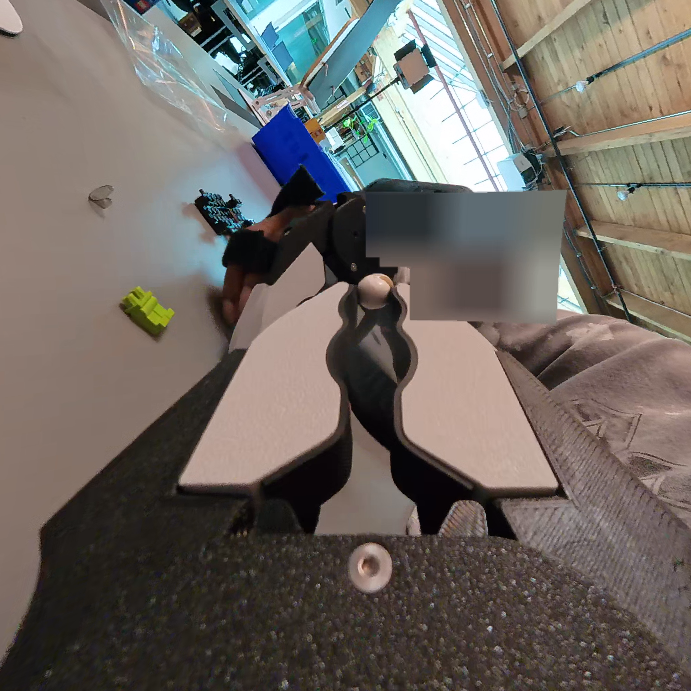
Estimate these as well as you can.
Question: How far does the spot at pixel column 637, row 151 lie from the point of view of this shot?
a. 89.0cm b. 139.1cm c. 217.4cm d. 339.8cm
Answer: d

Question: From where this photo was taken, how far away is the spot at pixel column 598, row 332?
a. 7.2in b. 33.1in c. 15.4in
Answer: c

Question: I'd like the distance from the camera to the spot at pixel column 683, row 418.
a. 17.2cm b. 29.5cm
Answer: b

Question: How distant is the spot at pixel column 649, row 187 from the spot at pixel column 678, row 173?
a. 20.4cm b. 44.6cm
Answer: b

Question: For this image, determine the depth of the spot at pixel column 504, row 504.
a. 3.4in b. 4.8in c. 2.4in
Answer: c

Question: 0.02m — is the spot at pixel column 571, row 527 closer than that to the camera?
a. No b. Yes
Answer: a

